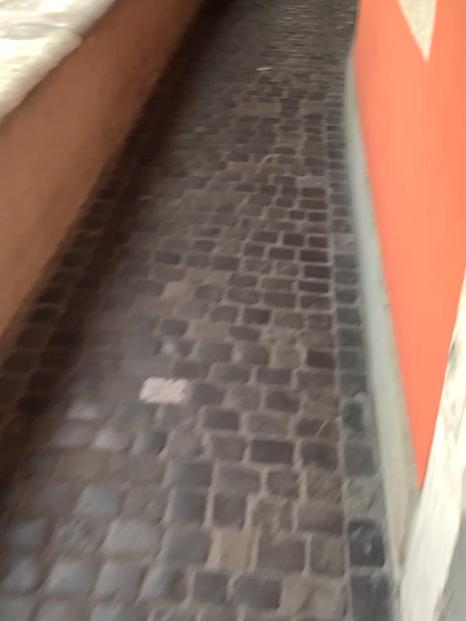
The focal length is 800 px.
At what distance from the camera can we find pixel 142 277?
8.40 ft

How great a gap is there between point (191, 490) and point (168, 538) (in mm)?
141

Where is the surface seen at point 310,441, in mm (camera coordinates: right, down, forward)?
(191, 321, 1978)

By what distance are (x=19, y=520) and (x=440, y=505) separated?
0.92m

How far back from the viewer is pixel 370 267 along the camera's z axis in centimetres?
230

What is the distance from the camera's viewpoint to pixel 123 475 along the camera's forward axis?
6.14 ft

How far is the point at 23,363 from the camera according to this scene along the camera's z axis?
2201 mm

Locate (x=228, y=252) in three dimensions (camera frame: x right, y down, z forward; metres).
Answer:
(-0.02, -0.20, 2.70)

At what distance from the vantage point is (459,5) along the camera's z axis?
4.51 feet

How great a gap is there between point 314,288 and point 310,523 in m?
0.93

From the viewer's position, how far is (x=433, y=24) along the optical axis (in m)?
1.60

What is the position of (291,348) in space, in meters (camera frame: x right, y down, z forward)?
(0.17, 0.11, 2.28)

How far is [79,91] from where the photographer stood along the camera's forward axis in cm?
279

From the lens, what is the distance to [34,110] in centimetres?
231

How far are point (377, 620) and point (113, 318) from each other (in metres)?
1.17

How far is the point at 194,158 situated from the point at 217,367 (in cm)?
139

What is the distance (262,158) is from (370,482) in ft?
6.06

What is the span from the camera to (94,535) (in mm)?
1729
